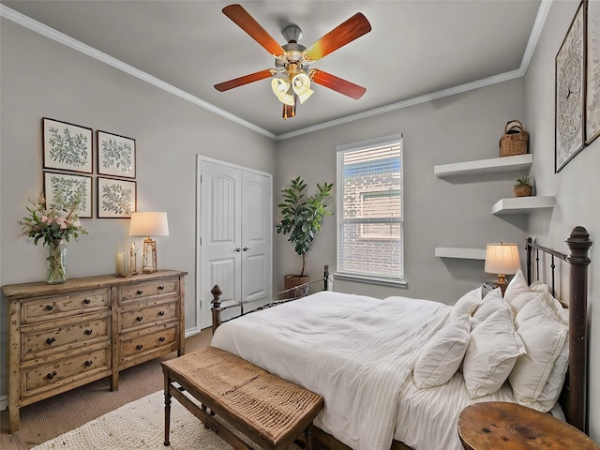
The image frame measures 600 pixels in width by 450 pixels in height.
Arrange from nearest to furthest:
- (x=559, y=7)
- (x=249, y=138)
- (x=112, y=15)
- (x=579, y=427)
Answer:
(x=579, y=427), (x=559, y=7), (x=112, y=15), (x=249, y=138)

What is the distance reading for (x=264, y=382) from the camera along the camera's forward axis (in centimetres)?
157

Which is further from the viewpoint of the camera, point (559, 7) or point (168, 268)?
point (168, 268)

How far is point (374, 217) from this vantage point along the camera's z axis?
12.8ft

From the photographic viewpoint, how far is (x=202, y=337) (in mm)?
3477

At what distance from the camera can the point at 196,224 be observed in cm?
365

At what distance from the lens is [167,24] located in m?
2.29

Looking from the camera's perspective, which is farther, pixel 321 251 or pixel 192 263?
pixel 321 251

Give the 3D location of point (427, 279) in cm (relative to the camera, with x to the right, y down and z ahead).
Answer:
(153, 66, 343)

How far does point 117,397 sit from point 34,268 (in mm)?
1242

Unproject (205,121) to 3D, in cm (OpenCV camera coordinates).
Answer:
(-124, -136, 378)

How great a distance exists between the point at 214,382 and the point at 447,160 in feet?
10.6

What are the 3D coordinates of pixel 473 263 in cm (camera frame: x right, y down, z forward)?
(191, 43, 315)

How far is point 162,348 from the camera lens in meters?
2.76

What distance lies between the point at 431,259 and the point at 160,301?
2999mm

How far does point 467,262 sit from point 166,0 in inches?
144

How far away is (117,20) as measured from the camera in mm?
2250

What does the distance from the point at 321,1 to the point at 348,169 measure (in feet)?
7.55

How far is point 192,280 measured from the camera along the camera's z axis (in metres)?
3.59

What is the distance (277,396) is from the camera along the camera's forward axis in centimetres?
145

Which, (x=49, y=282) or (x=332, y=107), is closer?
(x=49, y=282)

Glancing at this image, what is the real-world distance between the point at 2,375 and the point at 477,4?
4.41 m

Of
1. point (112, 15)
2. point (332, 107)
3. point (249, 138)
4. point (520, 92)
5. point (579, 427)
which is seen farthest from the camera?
point (249, 138)
